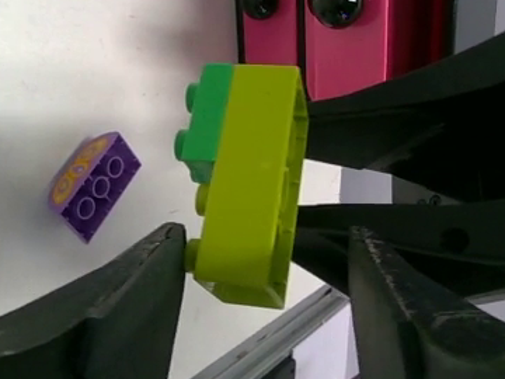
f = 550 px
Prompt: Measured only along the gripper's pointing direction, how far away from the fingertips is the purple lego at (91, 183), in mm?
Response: 121 millimetres forward.

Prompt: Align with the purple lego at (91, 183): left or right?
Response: I'd say left.

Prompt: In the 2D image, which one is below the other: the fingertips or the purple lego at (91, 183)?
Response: The fingertips appear below the purple lego at (91, 183) in the 2D image.

